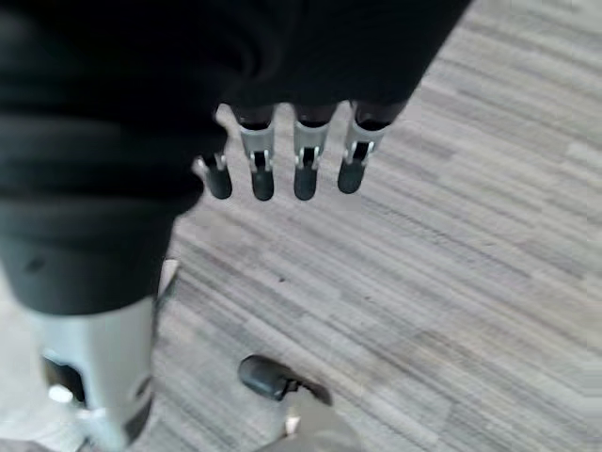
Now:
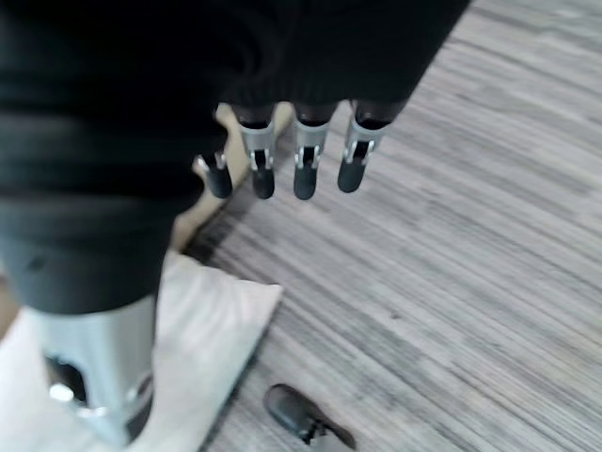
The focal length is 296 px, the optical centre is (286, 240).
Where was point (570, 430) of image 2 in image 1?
[432, 369]
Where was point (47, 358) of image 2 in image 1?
on the gripper
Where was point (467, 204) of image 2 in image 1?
hidden
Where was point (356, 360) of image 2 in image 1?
[244, 322]
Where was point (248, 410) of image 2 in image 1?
hidden
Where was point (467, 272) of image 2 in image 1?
[345, 235]
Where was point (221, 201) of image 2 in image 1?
hidden
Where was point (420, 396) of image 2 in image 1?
[301, 349]
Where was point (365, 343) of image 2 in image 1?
[253, 306]
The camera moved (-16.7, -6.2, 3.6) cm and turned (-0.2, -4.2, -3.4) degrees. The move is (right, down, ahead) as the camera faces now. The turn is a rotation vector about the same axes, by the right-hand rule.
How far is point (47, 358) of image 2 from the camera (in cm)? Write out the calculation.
In image 1: it moves with the camera, so can't triangulate
Estimated depth ≈ 6.0 cm
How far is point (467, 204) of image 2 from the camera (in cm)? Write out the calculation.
In image 1: hidden, so can't triangulate
Estimated depth ≈ 58.6 cm
